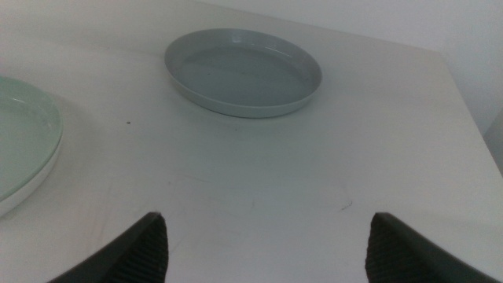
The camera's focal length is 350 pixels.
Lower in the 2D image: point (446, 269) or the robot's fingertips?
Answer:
point (446, 269)
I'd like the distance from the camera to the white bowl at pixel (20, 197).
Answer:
25.1 cm
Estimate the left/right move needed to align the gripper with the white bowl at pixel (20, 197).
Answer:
left by 16.8 cm
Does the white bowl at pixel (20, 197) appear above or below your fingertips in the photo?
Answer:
above
